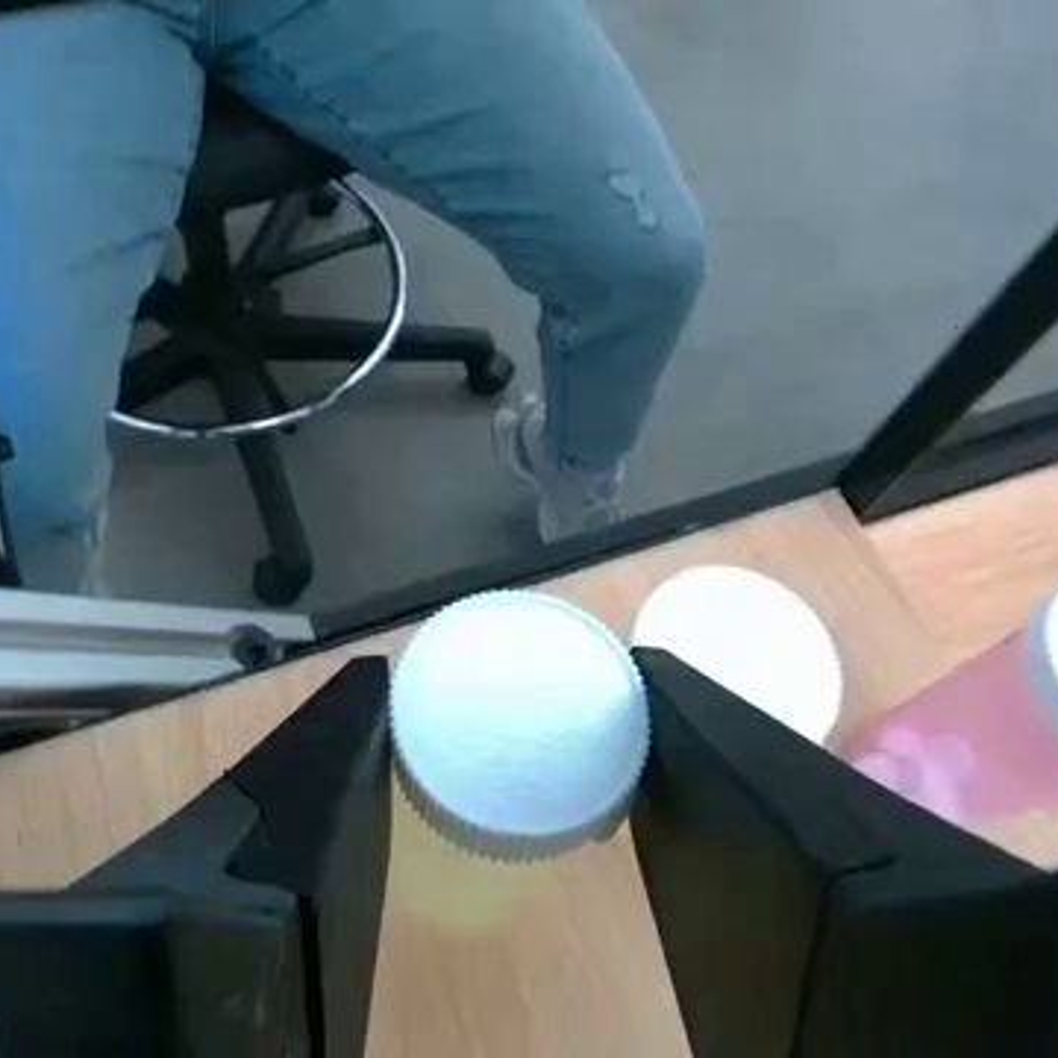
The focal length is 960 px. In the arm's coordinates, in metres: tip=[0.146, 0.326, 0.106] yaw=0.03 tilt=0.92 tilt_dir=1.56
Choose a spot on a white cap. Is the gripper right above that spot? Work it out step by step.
White cap: at (521, 706)
Where the gripper would land: (498, 699)
Offset right in the picture ≈ 0.001 m
Offset up in the picture ≈ -0.006 m
Picture right, in the arm's axes = (cos(yaw), sin(yaw)) = (cos(0.03), sin(0.03)) = (1.000, 0.030)
Picture up, in the arm's axes = (-sin(yaw), cos(yaw)) = (-0.030, 1.000)
Move = offset right × picture right + offset up × picture up = 0.001 × (1.000, 0.030) + (-0.006) × (-0.030, 1.000) = (0.001, -0.006) m
New position = tip + move = (0.146, 0.326) + (0.001, -0.006) = (0.147, 0.320) m
Distance to move = √(0.001² + (-0.006)²) = 0.006 m
Lined up (within 0.02 m)? 0.006 < 0.02, so yes
